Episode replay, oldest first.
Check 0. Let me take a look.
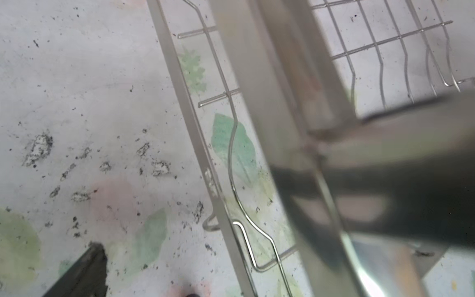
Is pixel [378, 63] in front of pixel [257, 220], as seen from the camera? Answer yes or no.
no

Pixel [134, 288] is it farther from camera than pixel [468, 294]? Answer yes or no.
no

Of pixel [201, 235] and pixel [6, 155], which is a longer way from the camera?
pixel [201, 235]

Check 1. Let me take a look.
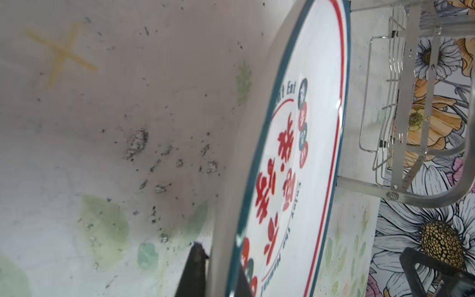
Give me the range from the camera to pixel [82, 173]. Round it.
13 centimeters

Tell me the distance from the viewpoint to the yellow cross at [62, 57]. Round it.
11 centimeters

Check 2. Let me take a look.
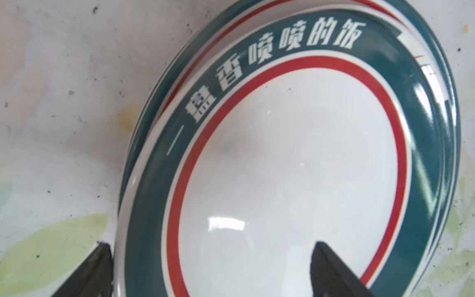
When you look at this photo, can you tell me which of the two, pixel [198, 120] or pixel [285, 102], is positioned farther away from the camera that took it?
pixel [285, 102]

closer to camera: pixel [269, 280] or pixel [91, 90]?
pixel [91, 90]

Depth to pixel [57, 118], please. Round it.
11 centimeters

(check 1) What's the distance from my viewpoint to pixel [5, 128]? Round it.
10 centimeters

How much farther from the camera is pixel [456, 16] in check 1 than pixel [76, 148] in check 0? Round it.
57 centimeters

